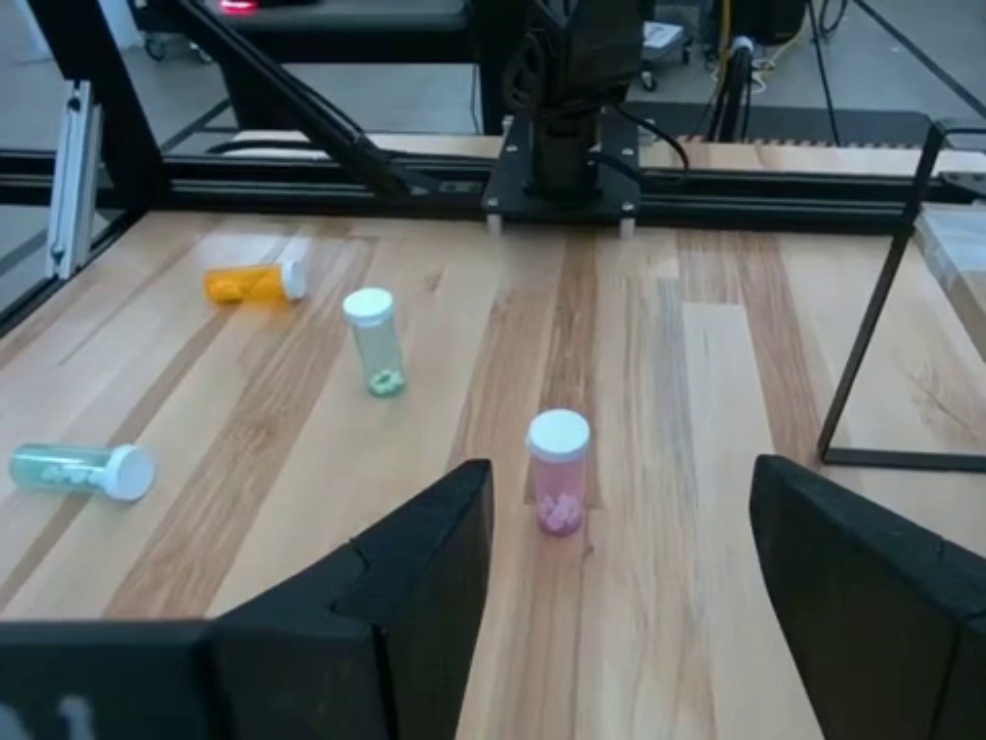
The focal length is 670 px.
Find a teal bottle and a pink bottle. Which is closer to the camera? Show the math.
Teal bottle: pixel (374, 340), depth ≈ 36.8 cm
Pink bottle: pixel (555, 471), depth ≈ 28.8 cm
Compare the depths: 28.8 < 36.8
Closer to the camera: pink bottle
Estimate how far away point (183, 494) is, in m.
0.340
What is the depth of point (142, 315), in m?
0.457
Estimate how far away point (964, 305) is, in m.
0.222
